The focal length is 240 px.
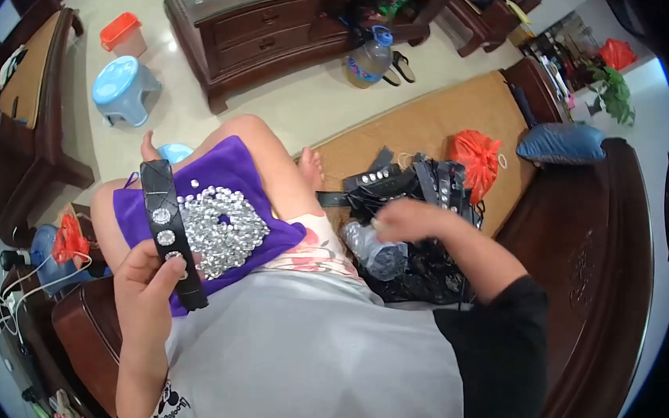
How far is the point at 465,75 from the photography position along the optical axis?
1.568 m

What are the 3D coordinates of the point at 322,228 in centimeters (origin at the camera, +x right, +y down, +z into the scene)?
(-2.0, 3.2, 40.7)

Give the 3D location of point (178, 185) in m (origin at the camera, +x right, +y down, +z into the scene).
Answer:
(-0.244, -0.038, 0.324)

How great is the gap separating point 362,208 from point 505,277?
361 millimetres

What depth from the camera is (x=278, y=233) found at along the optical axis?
35.7 centimetres

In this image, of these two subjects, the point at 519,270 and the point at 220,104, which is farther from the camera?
the point at 220,104

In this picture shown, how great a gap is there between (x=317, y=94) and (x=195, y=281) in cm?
108.5

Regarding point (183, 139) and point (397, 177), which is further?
point (183, 139)

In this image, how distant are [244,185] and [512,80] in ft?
4.704

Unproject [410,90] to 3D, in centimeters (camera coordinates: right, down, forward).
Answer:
(47.0, -70.9, 128.7)

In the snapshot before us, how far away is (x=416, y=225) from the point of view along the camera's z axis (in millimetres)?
350

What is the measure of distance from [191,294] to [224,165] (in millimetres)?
209

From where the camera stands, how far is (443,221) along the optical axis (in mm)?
331

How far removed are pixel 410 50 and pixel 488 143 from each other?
3.568 feet

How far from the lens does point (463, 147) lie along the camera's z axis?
2.185 ft

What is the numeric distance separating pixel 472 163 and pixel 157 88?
1331mm

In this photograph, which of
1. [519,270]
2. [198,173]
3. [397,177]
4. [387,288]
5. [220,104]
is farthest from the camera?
[220,104]

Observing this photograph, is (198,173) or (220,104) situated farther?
(220,104)

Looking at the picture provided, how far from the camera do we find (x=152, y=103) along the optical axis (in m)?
0.820

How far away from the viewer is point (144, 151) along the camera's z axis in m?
0.558

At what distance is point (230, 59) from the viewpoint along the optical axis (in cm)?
66.6

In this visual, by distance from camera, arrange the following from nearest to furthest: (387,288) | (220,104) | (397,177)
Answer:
(387,288), (397,177), (220,104)

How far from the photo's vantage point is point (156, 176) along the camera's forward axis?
0.581 ft
